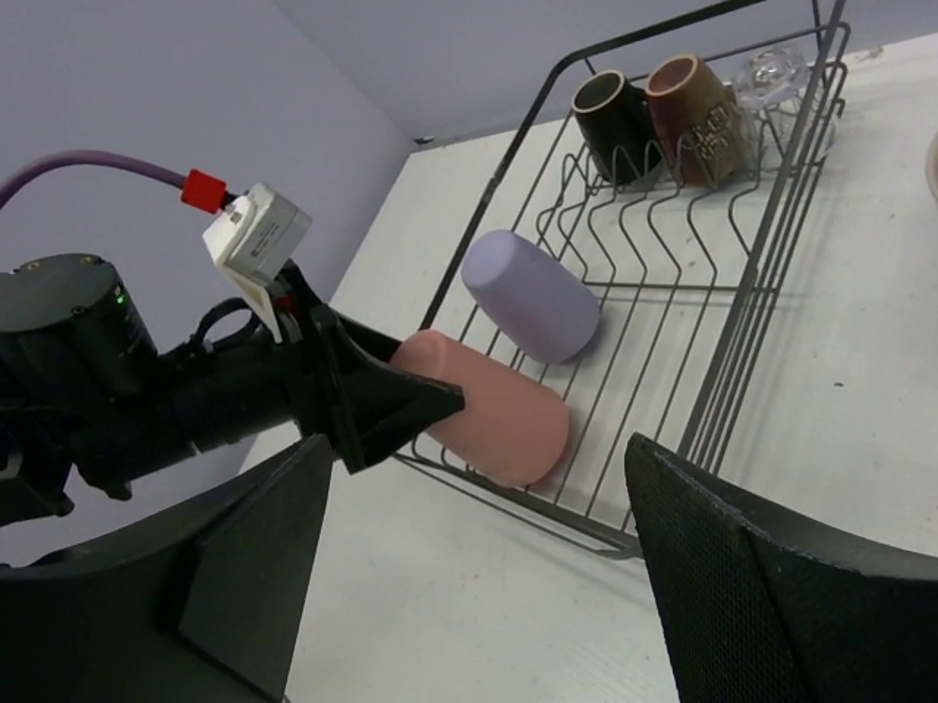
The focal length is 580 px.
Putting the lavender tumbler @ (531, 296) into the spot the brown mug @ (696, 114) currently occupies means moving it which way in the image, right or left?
right
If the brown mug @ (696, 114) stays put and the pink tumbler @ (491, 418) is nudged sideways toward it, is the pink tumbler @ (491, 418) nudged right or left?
right
